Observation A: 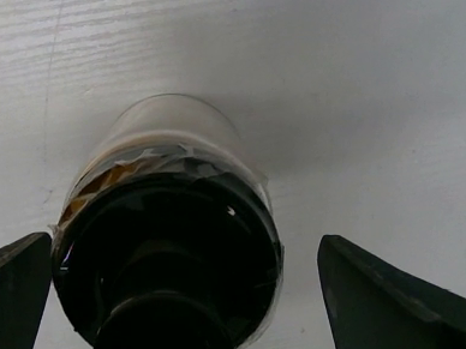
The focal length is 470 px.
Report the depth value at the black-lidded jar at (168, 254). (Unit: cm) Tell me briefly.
It's roughly 10.1 centimeters from the lens.
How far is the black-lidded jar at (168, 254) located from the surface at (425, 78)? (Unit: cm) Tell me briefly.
It's about 16.2 centimeters.
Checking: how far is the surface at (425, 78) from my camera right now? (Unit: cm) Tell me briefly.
21.5 centimeters, roughly.
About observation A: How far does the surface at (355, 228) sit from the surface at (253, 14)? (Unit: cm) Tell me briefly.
About 11.1 centimeters.
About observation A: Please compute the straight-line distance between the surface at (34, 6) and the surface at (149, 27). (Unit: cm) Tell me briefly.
Around 4.7 centimeters.
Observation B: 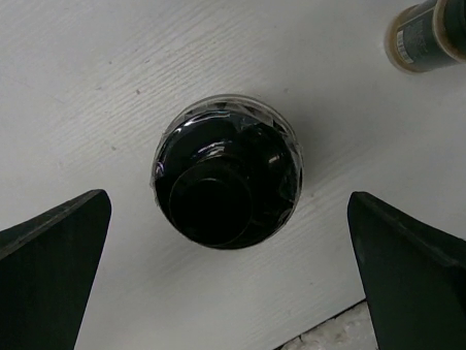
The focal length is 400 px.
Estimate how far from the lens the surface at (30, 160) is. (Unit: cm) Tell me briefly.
Close to 26.2 centimeters.
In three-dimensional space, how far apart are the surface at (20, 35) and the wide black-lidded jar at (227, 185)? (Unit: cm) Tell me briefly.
Straight line: 20.4 centimeters.
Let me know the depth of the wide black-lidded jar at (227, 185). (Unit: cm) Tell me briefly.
It's 11.8 centimeters away.
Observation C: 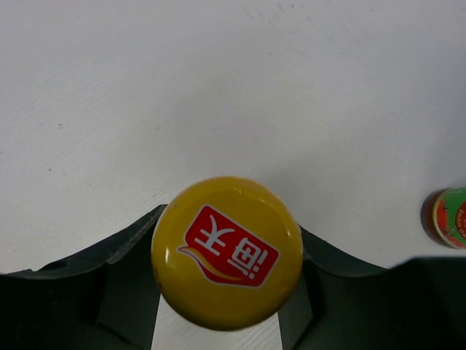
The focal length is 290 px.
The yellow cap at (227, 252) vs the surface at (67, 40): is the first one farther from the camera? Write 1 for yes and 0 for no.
0
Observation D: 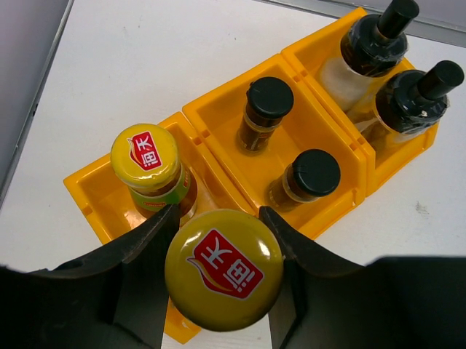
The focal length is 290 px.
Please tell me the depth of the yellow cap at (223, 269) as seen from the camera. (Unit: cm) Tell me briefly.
About 8.1 centimeters.
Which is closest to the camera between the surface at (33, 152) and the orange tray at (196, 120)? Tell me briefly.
That would be the orange tray at (196, 120).
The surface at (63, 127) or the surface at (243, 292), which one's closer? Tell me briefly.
The surface at (243, 292) is nearer the lens.
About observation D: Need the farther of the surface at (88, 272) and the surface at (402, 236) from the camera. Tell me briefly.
It's the surface at (402, 236).
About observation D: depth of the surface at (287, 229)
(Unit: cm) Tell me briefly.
Roughly 10.7 centimeters.
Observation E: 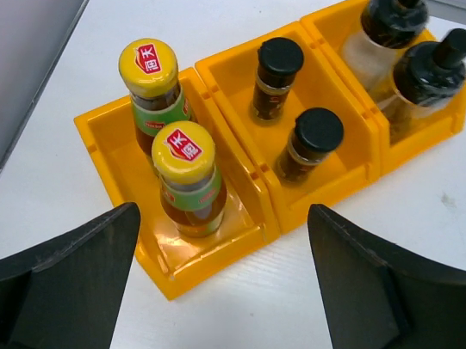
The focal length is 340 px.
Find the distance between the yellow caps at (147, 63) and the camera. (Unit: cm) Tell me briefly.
I'd estimate 18.6 centimeters.
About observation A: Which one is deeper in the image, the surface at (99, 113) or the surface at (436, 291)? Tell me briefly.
The more distant is the surface at (99, 113).
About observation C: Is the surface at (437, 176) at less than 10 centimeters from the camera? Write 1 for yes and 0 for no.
0
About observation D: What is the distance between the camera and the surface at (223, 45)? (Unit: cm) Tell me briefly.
Approximately 37.7 centimeters.
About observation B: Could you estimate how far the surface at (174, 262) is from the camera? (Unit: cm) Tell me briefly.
Somewhere near 27.1 centimeters.
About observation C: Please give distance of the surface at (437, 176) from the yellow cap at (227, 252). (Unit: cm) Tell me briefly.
roughly 25.9 centimeters
